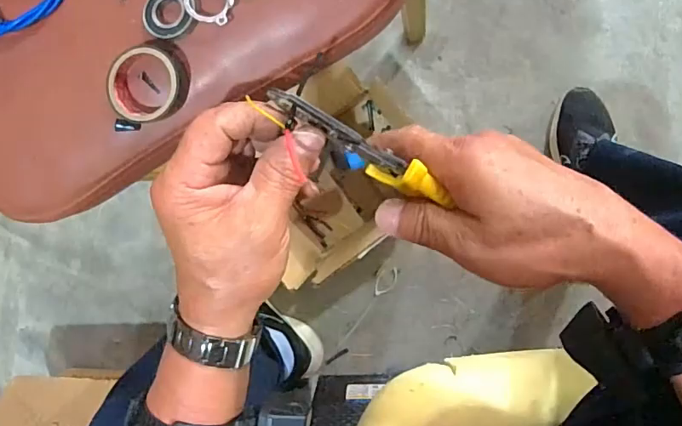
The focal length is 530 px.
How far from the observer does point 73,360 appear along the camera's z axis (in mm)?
880

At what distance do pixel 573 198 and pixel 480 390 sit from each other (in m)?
0.366

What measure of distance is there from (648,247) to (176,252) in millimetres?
239

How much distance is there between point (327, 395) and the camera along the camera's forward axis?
0.764 metres

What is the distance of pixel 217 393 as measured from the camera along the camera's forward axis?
11.24 inches

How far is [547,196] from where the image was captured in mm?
238

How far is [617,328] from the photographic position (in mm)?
268

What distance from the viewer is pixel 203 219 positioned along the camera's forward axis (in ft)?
0.834

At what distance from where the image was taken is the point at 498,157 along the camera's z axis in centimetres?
24.9

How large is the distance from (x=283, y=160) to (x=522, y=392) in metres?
0.421

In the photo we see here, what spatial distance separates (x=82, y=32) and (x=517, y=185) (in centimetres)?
28.2

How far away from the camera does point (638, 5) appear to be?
0.667 meters

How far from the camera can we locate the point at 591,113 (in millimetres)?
655

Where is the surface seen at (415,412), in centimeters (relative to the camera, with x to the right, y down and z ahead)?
(8.3, 21.2, 53.0)

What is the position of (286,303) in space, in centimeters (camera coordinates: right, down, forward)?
(-8.5, 14.2, 81.2)

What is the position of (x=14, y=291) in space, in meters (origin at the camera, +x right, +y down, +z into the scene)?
(-0.624, 0.143, 0.855)
